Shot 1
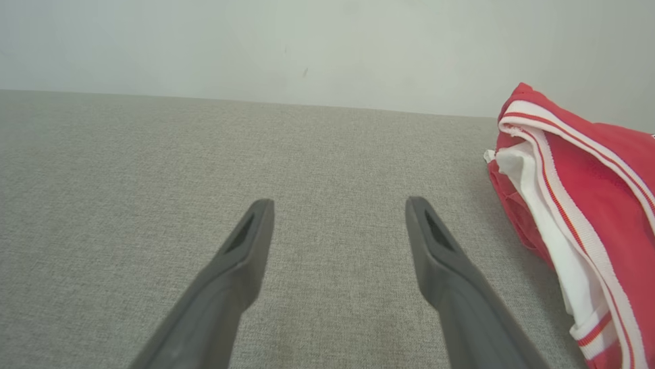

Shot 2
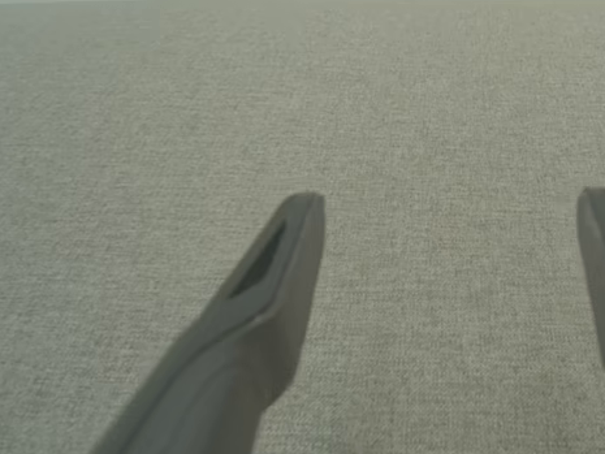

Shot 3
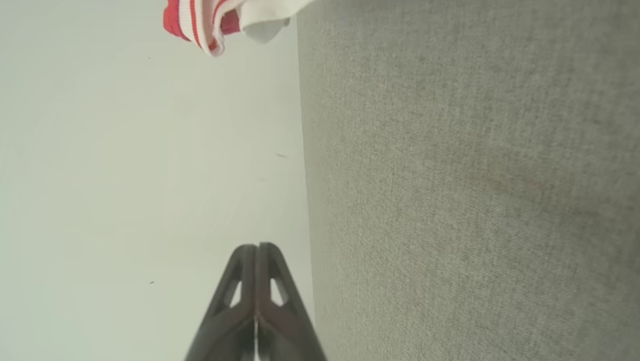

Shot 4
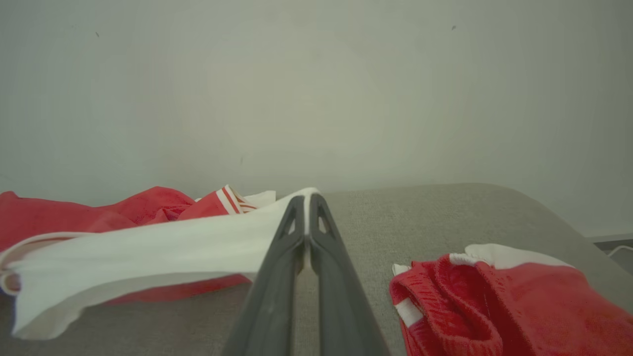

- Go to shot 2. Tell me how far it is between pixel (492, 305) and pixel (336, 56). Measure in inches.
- about 7.0 inches
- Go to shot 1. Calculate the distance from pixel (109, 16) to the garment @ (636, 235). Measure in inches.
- about 27.9 inches
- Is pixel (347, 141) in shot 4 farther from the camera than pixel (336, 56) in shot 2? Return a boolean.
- true
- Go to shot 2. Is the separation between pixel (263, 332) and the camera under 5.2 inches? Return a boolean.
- true
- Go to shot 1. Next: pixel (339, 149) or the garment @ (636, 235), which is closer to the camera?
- the garment @ (636, 235)
